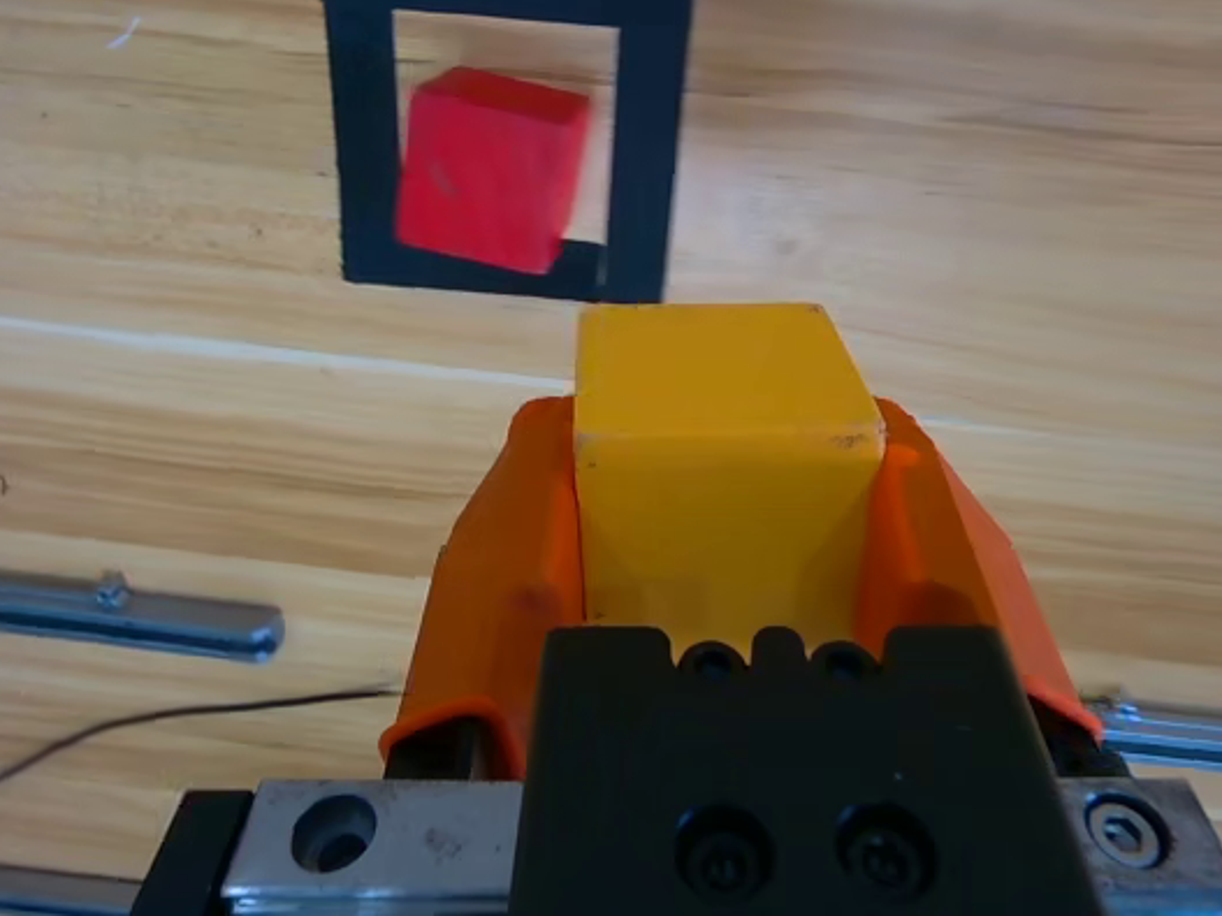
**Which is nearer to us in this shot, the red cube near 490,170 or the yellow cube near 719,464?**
It looks like the yellow cube is nearer.

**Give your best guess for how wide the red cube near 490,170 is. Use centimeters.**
4.3 cm wide.

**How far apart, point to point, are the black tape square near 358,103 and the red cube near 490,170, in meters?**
Around 0.064 m.

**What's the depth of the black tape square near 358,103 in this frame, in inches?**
10.3 in.

